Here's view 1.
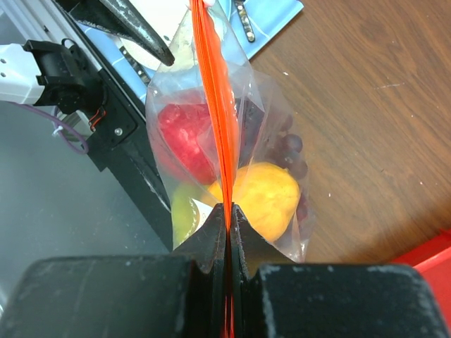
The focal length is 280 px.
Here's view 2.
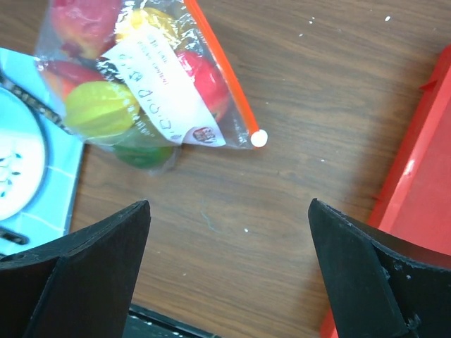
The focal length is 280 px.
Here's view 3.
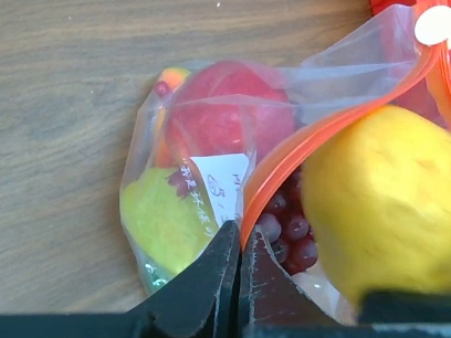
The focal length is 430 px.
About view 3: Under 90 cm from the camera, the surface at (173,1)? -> yes
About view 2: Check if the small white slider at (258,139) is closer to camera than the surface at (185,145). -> yes
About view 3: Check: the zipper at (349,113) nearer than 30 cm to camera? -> yes
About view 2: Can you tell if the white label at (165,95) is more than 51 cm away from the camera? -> no
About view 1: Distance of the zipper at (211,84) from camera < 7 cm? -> no
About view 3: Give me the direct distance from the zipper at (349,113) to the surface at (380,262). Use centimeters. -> The vector from the zipper at (349,113) to the surface at (380,262) has a length of 5.0 cm.
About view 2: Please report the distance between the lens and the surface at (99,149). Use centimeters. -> Relative to the camera, the surface at (99,149) sits at a depth of 40.4 cm.
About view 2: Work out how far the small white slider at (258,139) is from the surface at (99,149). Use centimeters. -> The real-world distance between the small white slider at (258,139) and the surface at (99,149) is approximately 25.3 cm.
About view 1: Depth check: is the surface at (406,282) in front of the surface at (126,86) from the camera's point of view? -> yes
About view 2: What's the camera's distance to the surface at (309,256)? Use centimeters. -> Relative to the camera, the surface at (309,256) sits at a depth of 37.5 cm.
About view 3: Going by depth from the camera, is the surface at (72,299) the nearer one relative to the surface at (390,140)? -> no
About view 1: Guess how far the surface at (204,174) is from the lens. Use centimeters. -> Seen from the camera, the surface at (204,174) lies at a depth of 20.4 cm.
